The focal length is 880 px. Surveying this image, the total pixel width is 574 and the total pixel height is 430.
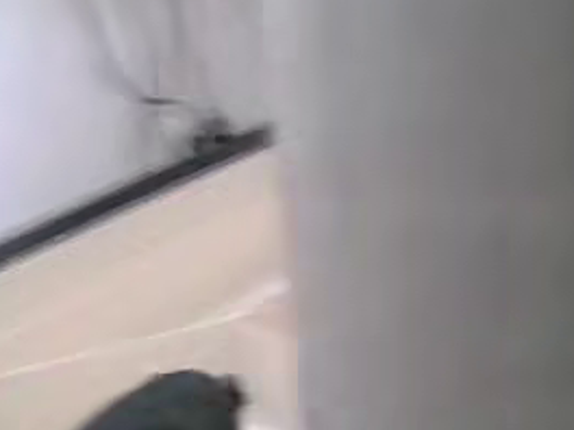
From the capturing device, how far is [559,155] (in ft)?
0.142

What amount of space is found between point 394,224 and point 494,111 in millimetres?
16

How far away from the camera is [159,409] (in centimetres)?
8.5

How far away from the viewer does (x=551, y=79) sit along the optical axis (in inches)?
1.67

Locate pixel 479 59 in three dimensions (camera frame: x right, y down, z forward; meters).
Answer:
(0.009, -0.008, 0.043)

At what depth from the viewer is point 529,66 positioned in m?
0.043

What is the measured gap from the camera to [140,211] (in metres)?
0.488

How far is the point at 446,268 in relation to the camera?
5.5 cm

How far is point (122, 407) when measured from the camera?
0.283ft

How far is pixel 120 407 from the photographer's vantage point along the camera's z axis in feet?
0.283

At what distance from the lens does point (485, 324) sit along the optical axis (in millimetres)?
53

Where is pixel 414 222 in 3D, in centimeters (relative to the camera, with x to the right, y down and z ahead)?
(0.8, 0.1, 5.6)

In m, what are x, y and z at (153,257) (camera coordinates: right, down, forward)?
(-0.067, 0.022, 0.451)

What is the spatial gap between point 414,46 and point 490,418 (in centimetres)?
2.2

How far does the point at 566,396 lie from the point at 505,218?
0.011 metres
